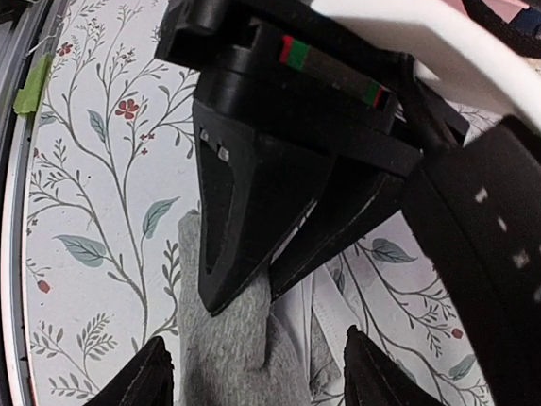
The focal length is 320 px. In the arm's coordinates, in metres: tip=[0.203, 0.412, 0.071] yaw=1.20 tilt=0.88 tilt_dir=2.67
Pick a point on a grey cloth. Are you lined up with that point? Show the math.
Grey cloth: pixel (240, 366)
Spot straight below the gripper: (256, 349)
Offset right in the image: about -0.005 m
Offset up in the image: about -0.005 m
Image right, in the arm's axes = (cos(yaw), sin(yaw)) = (cos(1.20), sin(1.20)) = (0.362, 0.932)
Image up, in the arm's axes = (-sin(yaw), cos(yaw)) = (-0.932, 0.362)
Move = offset right * image right + offset up * image up = -0.005 * (0.362, 0.932) + (-0.005) * (-0.932, 0.362) = (0.003, -0.006) m
Target = tip + move = (0.203, 0.412) + (0.003, -0.006) = (0.206, 0.406) m
Distance to move = sqrt(0.003^2 + (-0.006)^2) = 0.007 m
Lined up (within 0.02 m)? 0.007 < 0.02, so yes
